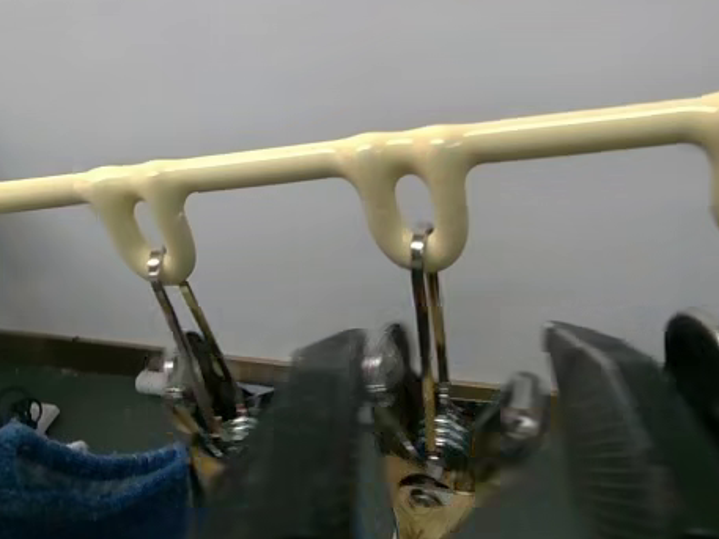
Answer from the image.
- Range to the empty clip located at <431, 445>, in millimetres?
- 100 millimetres.
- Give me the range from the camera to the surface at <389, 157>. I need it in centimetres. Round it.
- 10 centimetres.
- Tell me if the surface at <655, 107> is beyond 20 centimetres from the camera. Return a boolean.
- False
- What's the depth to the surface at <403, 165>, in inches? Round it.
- 4 inches.
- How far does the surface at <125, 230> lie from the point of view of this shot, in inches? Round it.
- 5 inches.
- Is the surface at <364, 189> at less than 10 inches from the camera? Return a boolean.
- True
